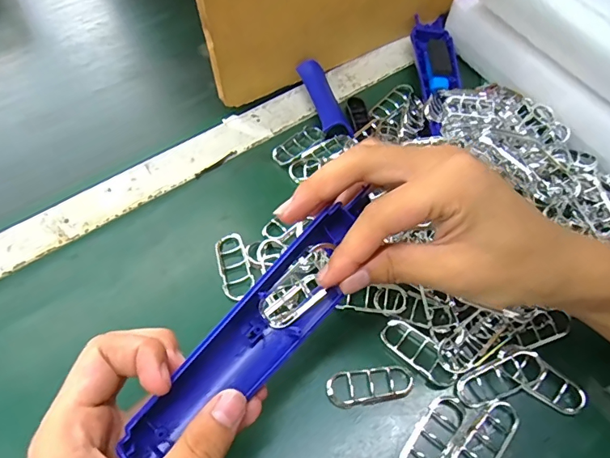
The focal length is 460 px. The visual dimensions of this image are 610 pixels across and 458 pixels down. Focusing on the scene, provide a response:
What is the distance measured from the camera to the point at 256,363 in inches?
9.05

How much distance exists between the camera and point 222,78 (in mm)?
391

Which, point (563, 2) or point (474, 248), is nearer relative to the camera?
point (474, 248)

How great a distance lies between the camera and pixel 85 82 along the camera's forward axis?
464 millimetres

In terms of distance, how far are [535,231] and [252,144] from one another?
0.251 m

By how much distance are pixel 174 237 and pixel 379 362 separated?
177 millimetres

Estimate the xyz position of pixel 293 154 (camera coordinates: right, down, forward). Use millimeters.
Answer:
(-10, -63, 387)

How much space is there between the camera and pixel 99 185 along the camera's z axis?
14.71 inches

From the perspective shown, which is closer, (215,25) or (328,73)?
(215,25)

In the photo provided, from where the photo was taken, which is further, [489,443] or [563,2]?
[563,2]

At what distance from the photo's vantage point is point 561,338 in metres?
0.296

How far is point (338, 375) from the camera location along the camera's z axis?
28.5 centimetres

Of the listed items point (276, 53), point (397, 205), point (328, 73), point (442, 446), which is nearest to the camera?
point (397, 205)

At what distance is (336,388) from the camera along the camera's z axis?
0.281 m

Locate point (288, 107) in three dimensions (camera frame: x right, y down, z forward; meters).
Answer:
(-0.015, -0.112, 0.421)

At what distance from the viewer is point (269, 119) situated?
0.413 m

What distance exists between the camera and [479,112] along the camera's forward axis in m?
0.358

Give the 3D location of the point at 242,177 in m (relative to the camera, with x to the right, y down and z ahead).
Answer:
(-0.052, -0.042, 0.376)

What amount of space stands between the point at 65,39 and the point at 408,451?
51.4 cm

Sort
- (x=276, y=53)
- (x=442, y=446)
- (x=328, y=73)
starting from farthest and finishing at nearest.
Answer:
(x=328, y=73)
(x=276, y=53)
(x=442, y=446)

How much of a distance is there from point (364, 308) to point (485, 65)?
26.7cm

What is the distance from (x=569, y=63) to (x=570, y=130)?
0.052 metres

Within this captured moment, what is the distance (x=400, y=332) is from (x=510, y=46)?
0.267 meters
